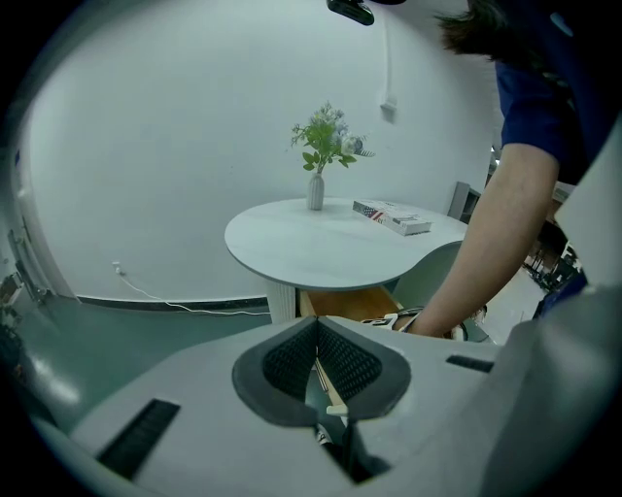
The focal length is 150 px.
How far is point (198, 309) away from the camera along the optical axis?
2.706 ft

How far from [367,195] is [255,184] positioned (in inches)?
24.02

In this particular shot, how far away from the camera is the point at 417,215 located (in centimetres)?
44.9

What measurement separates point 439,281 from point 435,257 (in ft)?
0.509

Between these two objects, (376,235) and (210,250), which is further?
(210,250)

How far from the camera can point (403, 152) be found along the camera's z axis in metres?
0.719

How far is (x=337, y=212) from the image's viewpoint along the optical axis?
518 millimetres

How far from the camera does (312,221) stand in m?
0.408

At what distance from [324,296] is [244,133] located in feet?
2.318

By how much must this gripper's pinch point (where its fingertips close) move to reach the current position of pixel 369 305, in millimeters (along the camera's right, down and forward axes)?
(167, 128, 306)

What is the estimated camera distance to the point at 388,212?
441mm

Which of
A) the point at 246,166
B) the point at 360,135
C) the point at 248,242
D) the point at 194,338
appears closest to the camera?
the point at 248,242

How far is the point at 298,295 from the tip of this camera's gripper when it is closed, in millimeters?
259

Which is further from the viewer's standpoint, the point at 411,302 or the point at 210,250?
the point at 411,302

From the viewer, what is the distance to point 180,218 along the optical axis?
1.866ft

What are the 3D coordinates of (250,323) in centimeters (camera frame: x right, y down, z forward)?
(-40.8, 50.8, 85.1)

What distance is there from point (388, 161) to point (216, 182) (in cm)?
90.7

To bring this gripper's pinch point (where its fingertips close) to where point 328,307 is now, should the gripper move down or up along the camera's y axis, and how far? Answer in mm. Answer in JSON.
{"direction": "down", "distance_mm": 129}

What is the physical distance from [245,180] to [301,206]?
0.297m

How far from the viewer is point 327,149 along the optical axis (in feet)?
1.172

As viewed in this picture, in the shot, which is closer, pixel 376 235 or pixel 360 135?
pixel 376 235

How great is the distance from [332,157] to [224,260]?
738 millimetres

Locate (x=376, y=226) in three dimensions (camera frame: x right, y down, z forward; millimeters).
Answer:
(190, -59, 415)

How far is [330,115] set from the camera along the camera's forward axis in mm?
284

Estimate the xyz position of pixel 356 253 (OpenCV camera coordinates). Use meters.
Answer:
(0.082, 0.014, 0.271)

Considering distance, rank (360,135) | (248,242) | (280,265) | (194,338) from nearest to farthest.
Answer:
(280,265) < (248,242) < (360,135) < (194,338)

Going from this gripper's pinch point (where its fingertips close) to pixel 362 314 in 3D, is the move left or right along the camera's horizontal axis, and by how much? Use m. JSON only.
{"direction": "right", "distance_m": 0.136}
